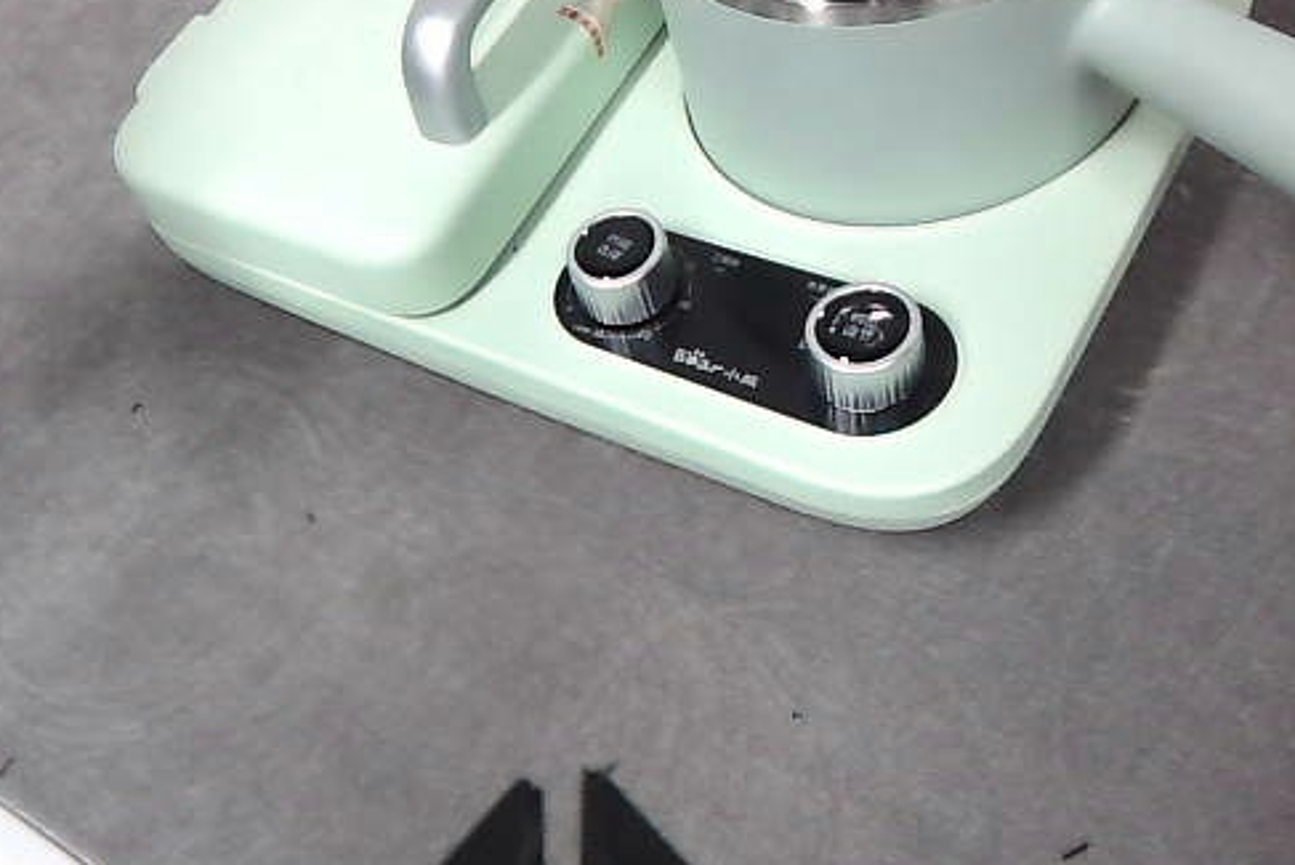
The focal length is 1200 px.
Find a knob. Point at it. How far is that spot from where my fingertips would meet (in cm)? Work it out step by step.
Where the fingertips would meet: pixel (565, 819), depth ≈ 12.3 cm
Knob: pixel (626, 275), depth ≈ 38.0 cm
Ahead = object depth − fingertip depth = 38.0 − 12.3 = 25.7 cm
Right of the fingertips ≈ 2.1 cm
Down from the fingertips ≈ -11.1 cm
Straight-line distance = √(ahead² + right² + down²) = √(25.7² + 2.1² + (-11.1)²) = 28.1 cm
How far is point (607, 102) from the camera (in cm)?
43.5
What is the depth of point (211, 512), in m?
0.47
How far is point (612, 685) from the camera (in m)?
0.39
